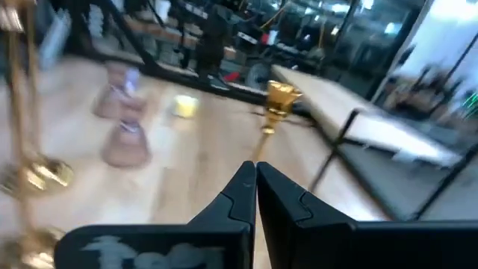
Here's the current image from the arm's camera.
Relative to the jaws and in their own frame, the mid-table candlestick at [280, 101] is 0.027 m to the right, 0.006 m up and 0.118 m forward.
